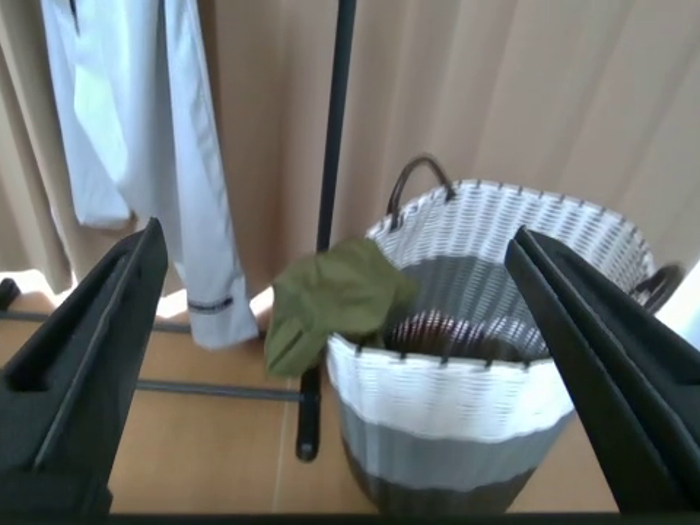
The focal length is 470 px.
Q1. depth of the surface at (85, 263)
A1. 102.4 centimetres.

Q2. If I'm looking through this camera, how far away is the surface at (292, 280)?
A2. 53.7 centimetres.

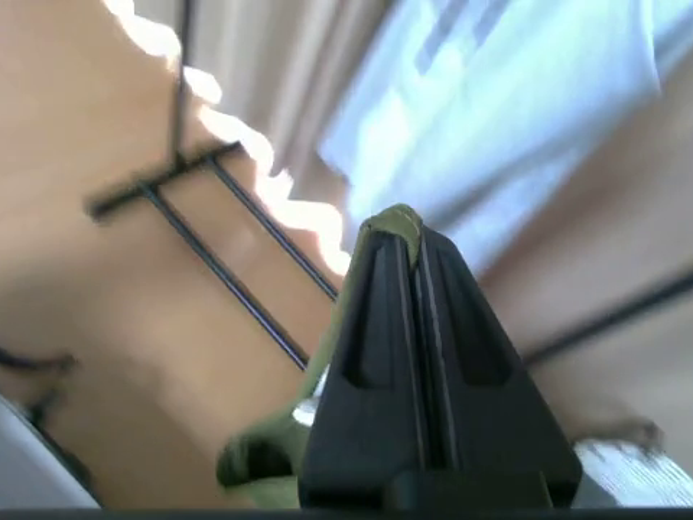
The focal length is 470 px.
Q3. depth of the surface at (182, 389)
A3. 86.7 centimetres.

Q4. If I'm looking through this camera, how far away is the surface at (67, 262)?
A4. 91.4 centimetres.

